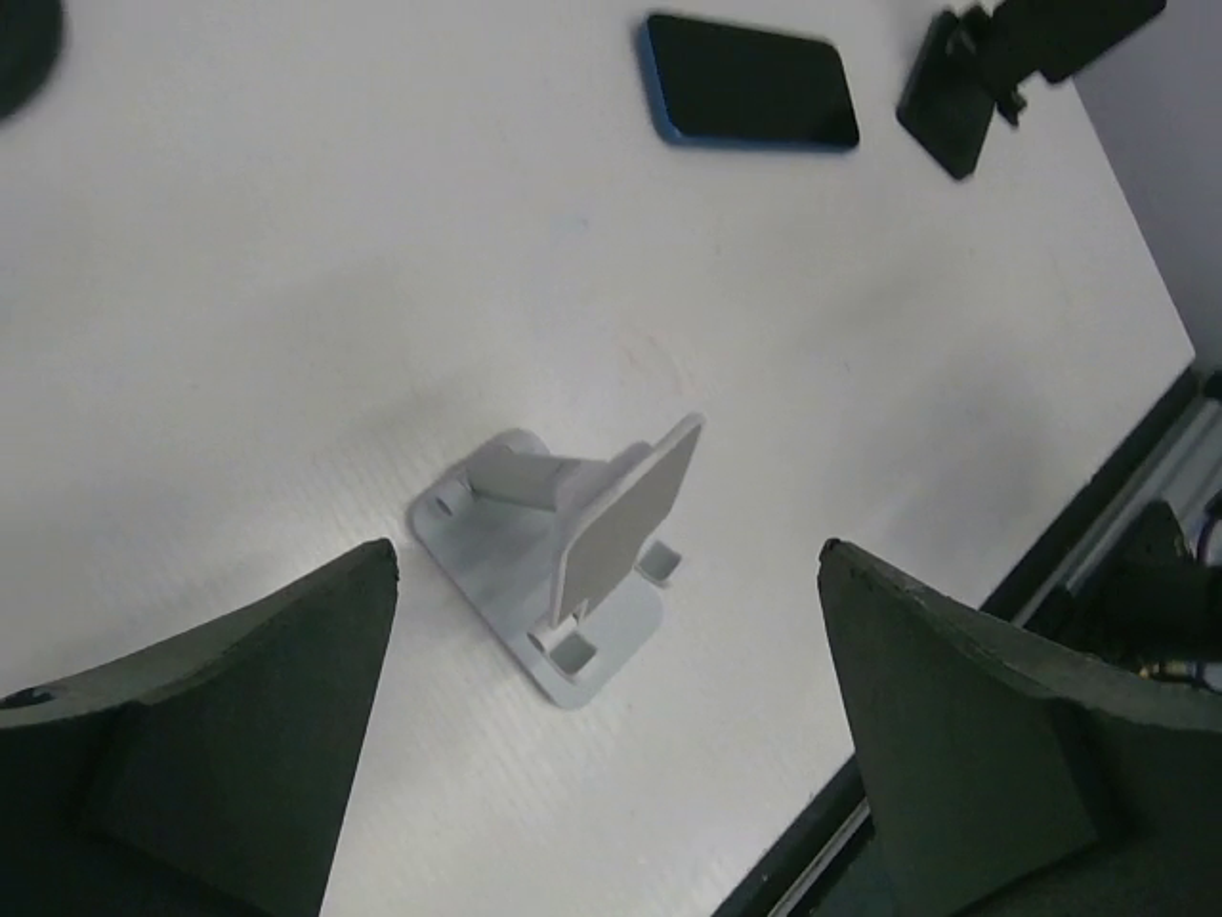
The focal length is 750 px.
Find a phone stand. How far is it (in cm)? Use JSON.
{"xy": [537, 533], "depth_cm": 32.1}
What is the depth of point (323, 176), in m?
0.301
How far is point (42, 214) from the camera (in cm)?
25.4
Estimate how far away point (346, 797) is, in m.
0.122
